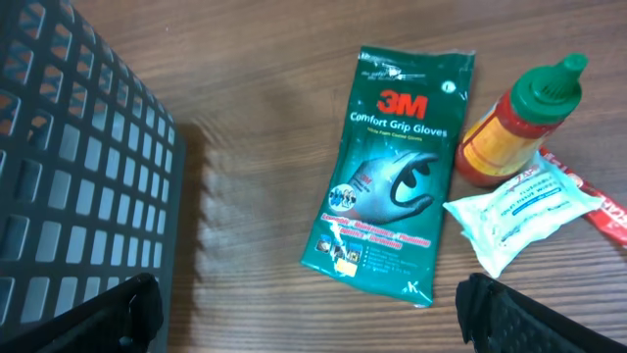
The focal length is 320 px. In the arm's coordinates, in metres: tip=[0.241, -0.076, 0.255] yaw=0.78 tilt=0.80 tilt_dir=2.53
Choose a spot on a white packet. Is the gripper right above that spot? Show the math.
White packet: at (510, 217)
Spot straight below the gripper: (357, 287)
Offset right in the picture ≈ 0.150 m
Offset up in the picture ≈ 0.065 m
Picture right, in the arm's axes = (cos(yaw), sin(yaw)) = (cos(0.78), sin(0.78)) = (0.711, 0.703)
Picture up, in the arm's axes = (-sin(yaw), cos(yaw)) = (-0.703, 0.711)
Move = offset right * picture right + offset up * picture up = 0.150 * (0.711, 0.703) + 0.065 * (-0.703, 0.711) = (0.061, 0.152) m
Goal = tip + move = (0.241, -0.076) + (0.061, 0.152) = (0.302, 0.076) m
Distance to move = sqrt(0.061^2 + 0.152^2) = 0.164 m
Lined up (within 0.02 m)? 0.164 >= 0.02, so no
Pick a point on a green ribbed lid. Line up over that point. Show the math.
Green ribbed lid: at (547, 88)
Spot straight below the gripper: (357, 287)
Offset right in the picture ≈ 0.138 m
Offset up in the picture ≈ 0.127 m
Picture right, in the arm's axes = (cos(yaw), sin(yaw)) = (cos(0.78), sin(0.78)) = (0.711, 0.703)
Picture up, in the arm's axes = (-sin(yaw), cos(yaw)) = (-0.703, 0.711)
Move = offset right * picture right + offset up * picture up = 0.138 * (0.711, 0.703) + 0.127 * (-0.703, 0.711) = (0.009, 0.187) m
Goal = tip + move = (0.241, -0.076) + (0.009, 0.187) = (0.250, 0.111) m
Distance to move = sqrt(0.009^2 + 0.187^2) = 0.187 m
Lined up already (within 0.02 m)? 0.187 >= 0.02, so no
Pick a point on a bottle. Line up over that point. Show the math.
Bottle: at (502, 142)
Spot straight below the gripper: (357, 287)
Offset right in the picture ≈ 0.127 m
Offset up in the picture ≈ 0.115 m
Picture right, in the arm's axes = (cos(yaw), sin(yaw)) = (cos(0.78), sin(0.78)) = (0.711, 0.703)
Picture up, in the arm's axes = (-sin(yaw), cos(yaw)) = (-0.703, 0.711)
Move = offset right * picture right + offset up * picture up = 0.127 * (0.711, 0.703) + 0.115 * (-0.703, 0.711) = (0.009, 0.171) m
Goal = tip + move = (0.241, -0.076) + (0.009, 0.171) = (0.250, 0.095) m
Distance to move = sqrt(0.009^2 + 0.171^2) = 0.171 m
Lined up already (within 0.02 m)? 0.171 >= 0.02, so no
